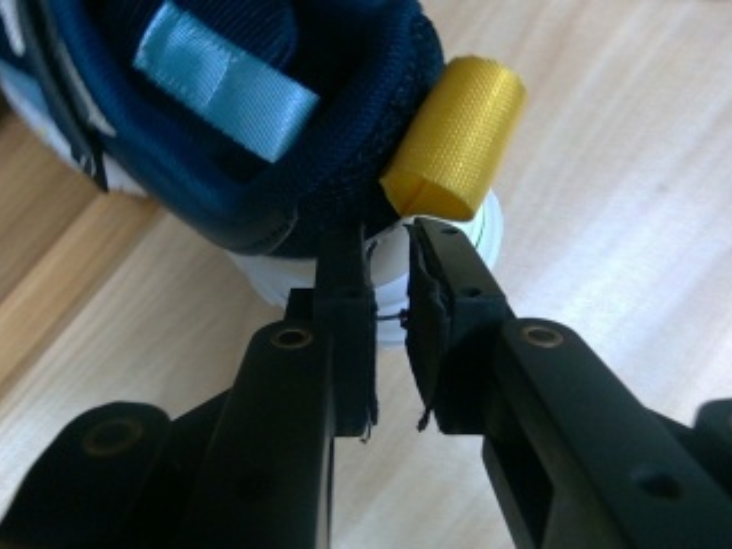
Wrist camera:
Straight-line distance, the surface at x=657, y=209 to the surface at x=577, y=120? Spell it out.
five centimetres
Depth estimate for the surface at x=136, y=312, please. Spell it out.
nineteen centimetres
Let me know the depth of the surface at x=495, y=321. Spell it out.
eight centimetres
